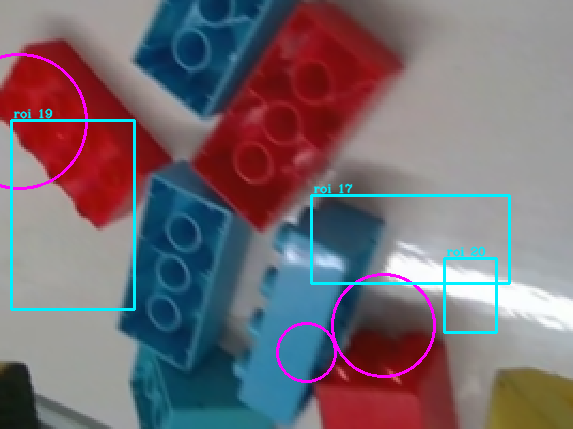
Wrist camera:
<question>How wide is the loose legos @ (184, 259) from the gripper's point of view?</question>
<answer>36 millimetres</answer>
